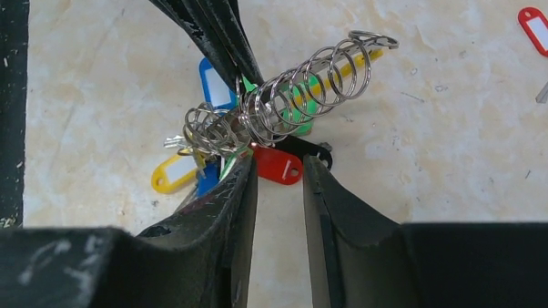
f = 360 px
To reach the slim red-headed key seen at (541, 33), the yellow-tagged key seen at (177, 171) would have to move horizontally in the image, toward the right.
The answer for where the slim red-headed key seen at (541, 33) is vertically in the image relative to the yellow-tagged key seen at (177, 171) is up.
